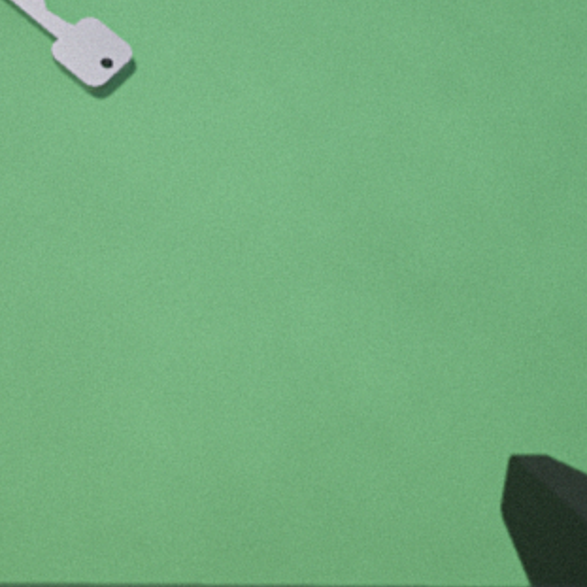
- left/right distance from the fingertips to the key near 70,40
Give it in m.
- Left by 0.043 m.
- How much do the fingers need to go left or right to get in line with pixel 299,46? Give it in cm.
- Right by 2.6 cm.
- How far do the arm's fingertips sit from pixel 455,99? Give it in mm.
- 190 mm.
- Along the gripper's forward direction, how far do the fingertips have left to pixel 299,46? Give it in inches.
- 6.7 in.
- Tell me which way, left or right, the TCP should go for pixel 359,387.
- Right.
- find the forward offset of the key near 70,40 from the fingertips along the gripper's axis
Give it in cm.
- 14.9 cm.
